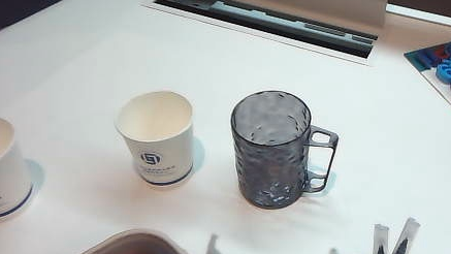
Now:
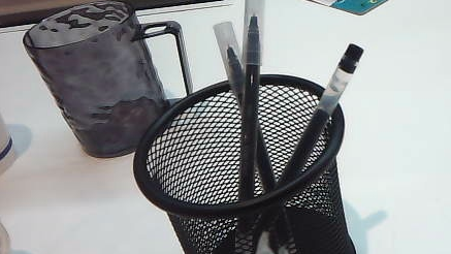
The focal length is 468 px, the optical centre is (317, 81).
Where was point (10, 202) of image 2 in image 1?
[187, 218]
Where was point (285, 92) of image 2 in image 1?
out of view
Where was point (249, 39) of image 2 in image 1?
out of view
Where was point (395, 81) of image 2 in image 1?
out of view
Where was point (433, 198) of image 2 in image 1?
out of view
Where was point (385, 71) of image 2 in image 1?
out of view
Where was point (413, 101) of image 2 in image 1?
out of view
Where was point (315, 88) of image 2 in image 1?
out of view
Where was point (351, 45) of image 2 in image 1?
out of view
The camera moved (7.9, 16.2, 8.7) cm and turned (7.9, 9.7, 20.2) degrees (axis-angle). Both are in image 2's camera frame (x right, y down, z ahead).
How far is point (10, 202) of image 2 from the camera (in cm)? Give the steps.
Match in image 1: (187, 218)
Lens distortion: small
Corrected for the turn = (187, 218) rotated by (-7.9, -9.7, -20.2) degrees = (163, 357)
Shift in y = 357 - 202 = 155 px
Pixels from centre = 357 - 81 = 276 px
Depth = (focal length * move down - pixels from centre * move ahead) / shift = (468 * 16.2 - 276 * 8.7) / 155 = (7581.6 - 2401.2) / 155 = 5180.4 / 155 = 33.4 cm
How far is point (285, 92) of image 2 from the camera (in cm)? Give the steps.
Match in image 1: out of view, so can't triangulate
Depth ≈ 23.6 cm
